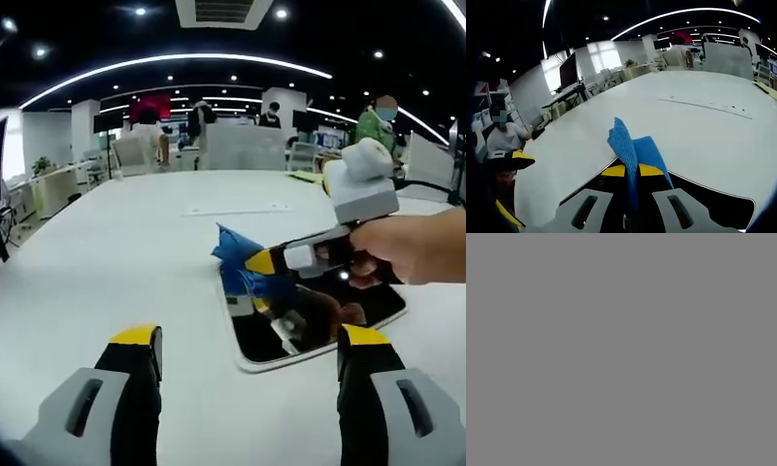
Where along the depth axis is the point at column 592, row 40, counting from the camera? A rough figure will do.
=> 3.5 m
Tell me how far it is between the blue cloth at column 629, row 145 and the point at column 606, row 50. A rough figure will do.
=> 5.2 m
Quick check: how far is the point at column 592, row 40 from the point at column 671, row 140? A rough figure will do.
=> 5.2 m
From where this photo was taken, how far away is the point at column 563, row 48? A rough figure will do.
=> 2.8 m
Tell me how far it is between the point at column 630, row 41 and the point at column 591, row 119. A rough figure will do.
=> 6.0 m
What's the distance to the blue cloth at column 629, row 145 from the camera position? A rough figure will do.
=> 0.1 m
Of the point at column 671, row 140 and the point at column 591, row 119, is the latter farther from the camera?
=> yep
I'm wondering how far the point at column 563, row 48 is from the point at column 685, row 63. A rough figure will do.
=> 4.3 m
